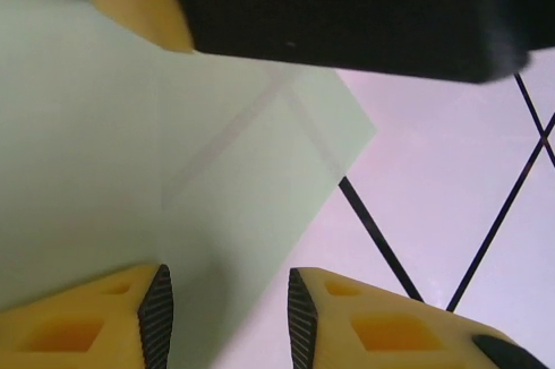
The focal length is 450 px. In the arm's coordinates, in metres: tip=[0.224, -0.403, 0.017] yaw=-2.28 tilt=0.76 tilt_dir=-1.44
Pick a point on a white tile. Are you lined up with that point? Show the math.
White tile: pixel (527, 289)
Going straight down, the gripper lands at: (205, 277)
Error right in the image ≈ 0.146 m
Error up in the image ≈ -0.024 m
Image right, in the arm's axes = (cos(yaw), sin(yaw)) = (cos(-2.28), sin(-2.28)) = (-0.651, -0.759)
Image up, in the arm's axes = (-sin(yaw), cos(yaw)) = (0.759, -0.651)
Move = error right × image right + error up × image up = 0.146 × (-0.651, -0.759) + (-0.024) × (0.759, -0.651) = (-0.113, -0.095) m
New position = tip + move = (0.224, -0.403) + (-0.113, -0.095) = (0.111, -0.498) m
Distance to move = √((-0.113)² + (-0.095)²) = 0.148 m
Lined up (within 0.02 m)? 0.148 ≥ 0.02, so no
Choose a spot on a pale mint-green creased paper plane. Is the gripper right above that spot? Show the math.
Pale mint-green creased paper plane: pixel (47, 151)
Going straight down, the gripper lands at: (205, 277)
Error right in the image ≈ -0.035 m
Error up in the image ≈ 0.029 m
Image right, in the arm's axes = (cos(yaw), sin(yaw)) = (cos(-2.28), sin(-2.28)) = (-0.651, -0.759)
Image up, in the arm's axes = (-sin(yaw), cos(yaw)) = (0.759, -0.651)
Move = error right × image right + error up × image up = -0.035 × (-0.651, -0.759) + 0.029 × (0.759, -0.651) = (0.045, 0.008) m
New position = tip + move = (0.224, -0.403) + (0.045, 0.008) = (0.269, -0.395) m
Distance to move = √(0.045² + 0.008²) = 0.046 m
Lined up (within 0.02 m)? 0.046 ≥ 0.02, so no
